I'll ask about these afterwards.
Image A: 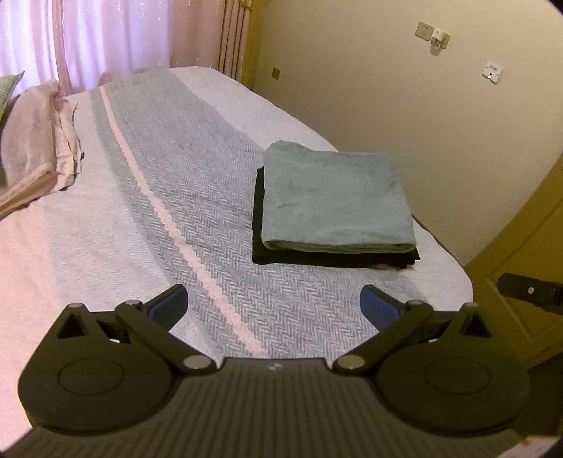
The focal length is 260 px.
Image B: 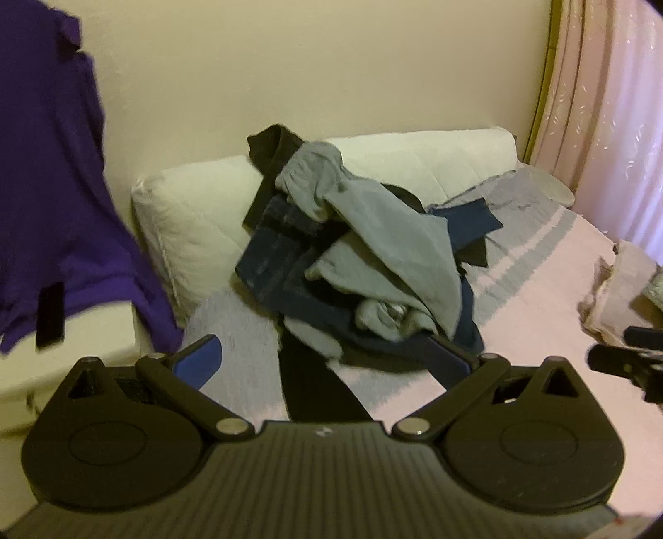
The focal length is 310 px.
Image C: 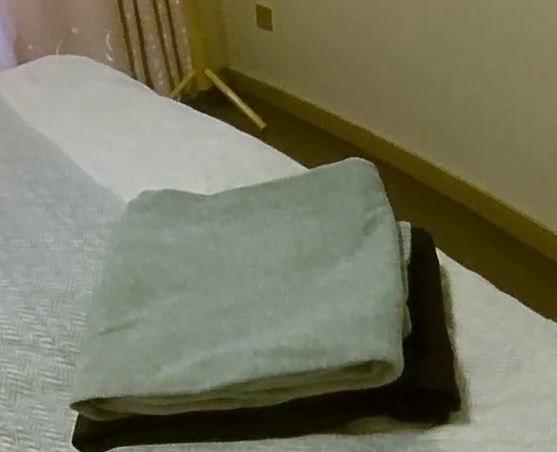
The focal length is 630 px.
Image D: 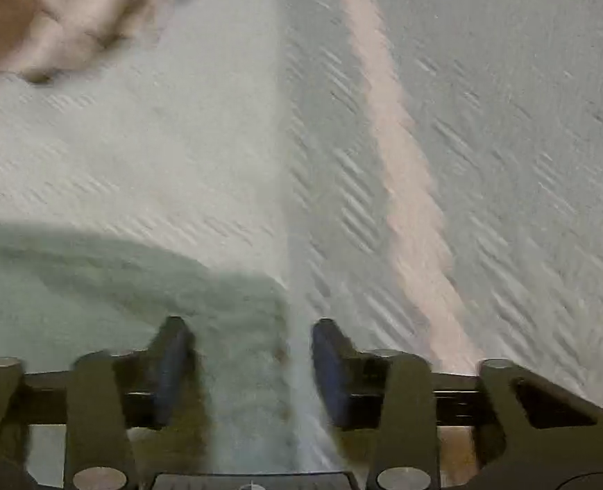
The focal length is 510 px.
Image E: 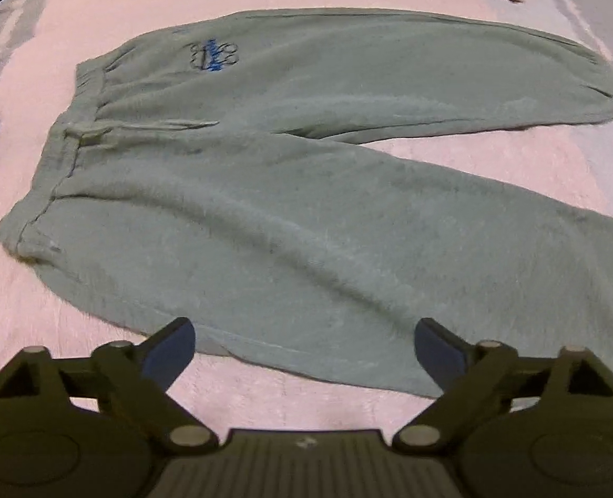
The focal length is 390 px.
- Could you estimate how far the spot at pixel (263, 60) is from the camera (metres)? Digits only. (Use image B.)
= 0.61
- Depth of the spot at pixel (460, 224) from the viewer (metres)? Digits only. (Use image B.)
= 0.87
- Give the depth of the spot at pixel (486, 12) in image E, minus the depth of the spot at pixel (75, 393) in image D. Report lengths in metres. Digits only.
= 0.47
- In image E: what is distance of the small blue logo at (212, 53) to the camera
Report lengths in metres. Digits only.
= 0.46
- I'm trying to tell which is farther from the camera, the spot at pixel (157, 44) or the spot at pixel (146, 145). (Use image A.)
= spot at pixel (157, 44)
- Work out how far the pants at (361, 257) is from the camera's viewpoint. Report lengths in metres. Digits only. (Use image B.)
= 0.54
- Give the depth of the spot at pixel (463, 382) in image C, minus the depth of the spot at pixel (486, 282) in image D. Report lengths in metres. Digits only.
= 0.27
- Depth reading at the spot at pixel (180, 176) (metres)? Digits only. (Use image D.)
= 0.22
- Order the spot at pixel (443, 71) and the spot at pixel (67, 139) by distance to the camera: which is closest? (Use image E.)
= spot at pixel (67, 139)
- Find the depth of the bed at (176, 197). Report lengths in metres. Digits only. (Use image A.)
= 0.57
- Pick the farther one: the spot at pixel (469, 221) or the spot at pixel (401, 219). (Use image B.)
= spot at pixel (469, 221)
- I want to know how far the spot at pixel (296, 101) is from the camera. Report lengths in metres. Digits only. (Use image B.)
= 0.72
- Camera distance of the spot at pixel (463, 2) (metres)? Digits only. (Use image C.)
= 1.34
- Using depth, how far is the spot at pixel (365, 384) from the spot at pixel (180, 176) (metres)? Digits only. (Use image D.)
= 0.14
